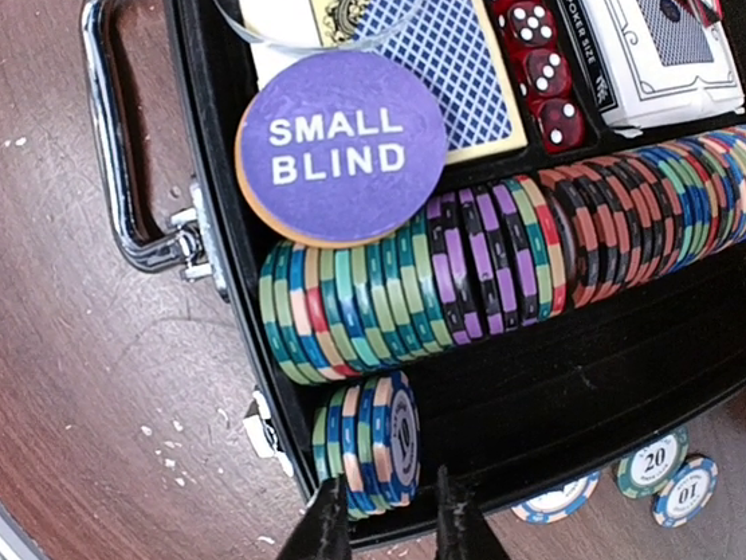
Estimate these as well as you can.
Held up as a printed transparency and seen from its reverse side, which side of the case handle would the blue-white poker chip at pixel x=558, y=504 be on, right or left? Answer: left
In Hebrew reading order, which of the purple disc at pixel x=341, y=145 or the blue-white poker chip at pixel x=558, y=504 would be read last? Answer: the purple disc
If you stood beside the camera facing the same way as the lens, which side is the case handle on, right or left? Answer: left
If a fog effect that thickens with distance were added to this image, which of the blue-white poker chip at pixel x=558, y=504 or the purple disc would look more washed out? Answer: the blue-white poker chip
